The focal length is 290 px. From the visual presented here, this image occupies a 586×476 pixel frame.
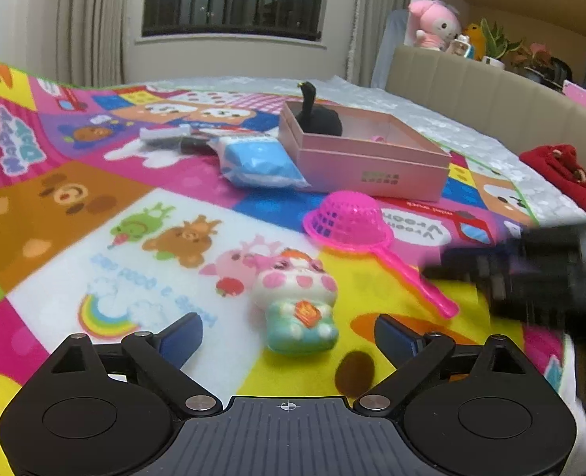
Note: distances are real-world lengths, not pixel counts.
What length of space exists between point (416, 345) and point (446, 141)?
779 millimetres

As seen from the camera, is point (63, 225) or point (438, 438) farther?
point (63, 225)

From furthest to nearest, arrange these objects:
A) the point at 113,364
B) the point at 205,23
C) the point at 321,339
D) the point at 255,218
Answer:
the point at 205,23 > the point at 255,218 > the point at 321,339 > the point at 113,364

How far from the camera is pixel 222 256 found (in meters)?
0.216

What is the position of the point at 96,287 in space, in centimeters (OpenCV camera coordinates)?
(-13.7, 3.4, 17.1)

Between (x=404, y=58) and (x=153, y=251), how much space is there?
1.727 metres

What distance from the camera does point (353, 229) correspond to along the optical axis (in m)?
0.238

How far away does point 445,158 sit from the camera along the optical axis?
323 millimetres

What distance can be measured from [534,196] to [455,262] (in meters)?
0.526

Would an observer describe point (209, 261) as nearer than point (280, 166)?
Yes

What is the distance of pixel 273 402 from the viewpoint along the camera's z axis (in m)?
0.061

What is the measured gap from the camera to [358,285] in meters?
0.208

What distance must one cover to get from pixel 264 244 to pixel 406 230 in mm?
142

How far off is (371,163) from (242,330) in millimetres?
235

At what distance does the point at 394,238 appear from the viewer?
0.262m

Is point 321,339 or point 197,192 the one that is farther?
point 197,192

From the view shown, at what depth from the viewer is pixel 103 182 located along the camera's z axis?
295mm

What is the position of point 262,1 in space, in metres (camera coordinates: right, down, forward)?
(-0.227, -1.834, 1.733)

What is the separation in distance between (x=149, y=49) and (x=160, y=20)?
0.248m

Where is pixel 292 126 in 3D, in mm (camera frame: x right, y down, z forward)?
(0, -134, 337)

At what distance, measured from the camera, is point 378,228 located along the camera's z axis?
0.243m

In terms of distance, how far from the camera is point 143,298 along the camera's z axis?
170mm

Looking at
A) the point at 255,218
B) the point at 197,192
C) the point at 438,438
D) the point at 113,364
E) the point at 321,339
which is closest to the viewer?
the point at 438,438
